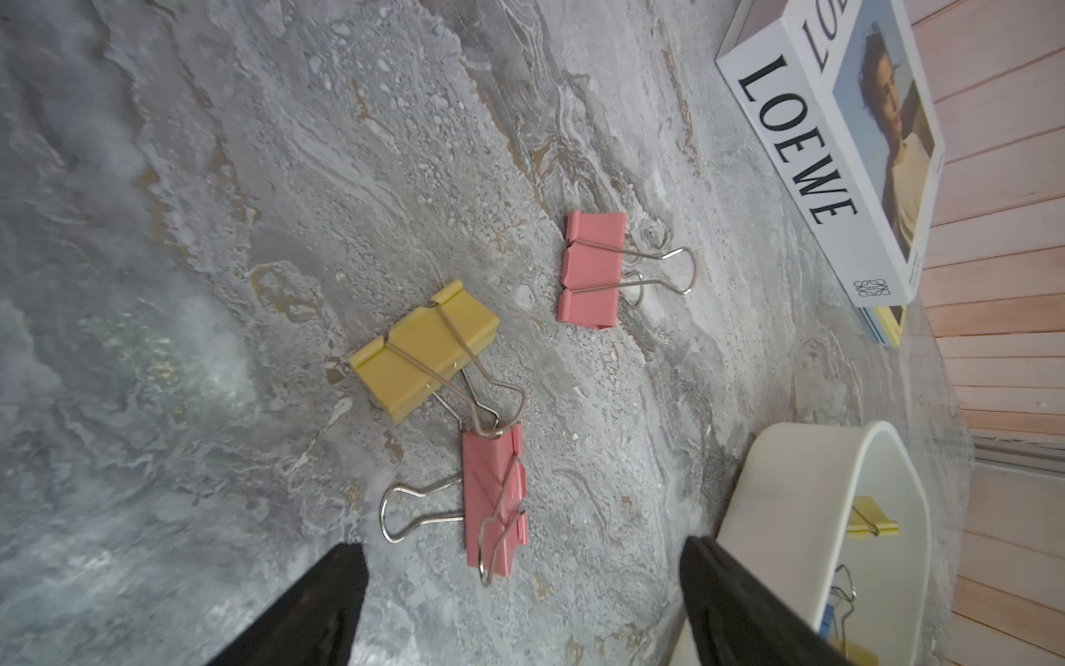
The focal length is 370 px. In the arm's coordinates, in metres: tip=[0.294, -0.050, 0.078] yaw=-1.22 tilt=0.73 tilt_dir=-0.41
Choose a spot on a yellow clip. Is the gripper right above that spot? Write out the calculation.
Yellow clip: at (394, 378)
Spot straight below the gripper: (440, 480)
Offset right in the image ≈ -0.022 m
Offset up in the image ≈ 0.040 m
Image right, in the arm's axes = (cos(yaw), sin(yaw)) = (cos(-1.22), sin(-1.22)) = (0.344, -0.939)
Image up, in the arm's axes = (-sin(yaw), cos(yaw)) = (0.939, 0.344)
Move = offset right × image right + offset up × image up = -0.022 × (0.344, -0.939) + 0.040 × (0.939, 0.344) = (0.030, 0.034) m
Target = tip + move = (0.294, -0.050) + (0.030, 0.034) = (0.324, -0.016) m
Distance to move = √(0.030² + 0.034²) = 0.045 m
Lined up (within 0.02 m)? 0.045 ≥ 0.02, so no
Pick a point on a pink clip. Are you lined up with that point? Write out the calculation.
Pink clip: at (589, 265)
Spot straight below the gripper: (440, 480)
Offset right in the image ≈ 0.067 m
Offset up in the image ≈ 0.086 m
Image right, in the arm's axes = (cos(yaw), sin(yaw)) = (cos(-1.22), sin(-1.22)) = (0.344, -0.939)
Image up, in the arm's axes = (-sin(yaw), cos(yaw)) = (0.939, 0.344)
Move = offset right × image right + offset up × image up = 0.067 × (0.344, -0.939) + 0.086 × (0.939, 0.344) = (0.104, -0.033) m
Target = tip + move = (0.294, -0.050) + (0.104, -0.033) = (0.398, -0.083) m
Distance to move = √(0.104² + (-0.033)²) = 0.109 m
Lined up (within 0.02 m)? 0.109 ≥ 0.02, so no
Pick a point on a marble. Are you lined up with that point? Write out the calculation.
Marble: at (264, 165)
Spot straight below the gripper: (440, 480)
Offset right in the image ≈ -0.060 m
Offset up in the image ≈ 0.105 m
Image right, in the arm's axes = (cos(yaw), sin(yaw)) = (cos(-1.22), sin(-1.22)) = (0.344, -0.939)
Image up, in the arm's axes = (-sin(yaw), cos(yaw)) = (0.939, 0.344)
Move = offset right × image right + offset up × image up = -0.060 × (0.344, -0.939) + 0.105 × (0.939, 0.344) = (0.078, 0.092) m
Target = tip + move = (0.294, -0.050) + (0.078, 0.092) = (0.372, 0.042) m
Distance to move = √(0.078² + 0.092²) = 0.121 m
Lined up (within 0.02 m)? 0.121 ≥ 0.02, so no
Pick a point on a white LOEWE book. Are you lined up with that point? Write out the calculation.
White LOEWE book: at (818, 63)
Spot straight below the gripper: (440, 480)
Offset right in the image ≈ 0.225 m
Offset up in the image ≈ 0.215 m
Image right, in the arm's axes = (cos(yaw), sin(yaw)) = (cos(-1.22), sin(-1.22)) = (0.344, -0.939)
Image up, in the arm's axes = (-sin(yaw), cos(yaw)) = (0.939, 0.344)
Move = offset right × image right + offset up × image up = 0.225 × (0.344, -0.939) + 0.215 × (0.939, 0.344) = (0.279, -0.137) m
Target = tip + move = (0.294, -0.050) + (0.279, -0.137) = (0.573, -0.187) m
Distance to move = √(0.279² + (-0.137)²) = 0.311 m
Lined up (within 0.02 m)? 0.311 ≥ 0.02, so no
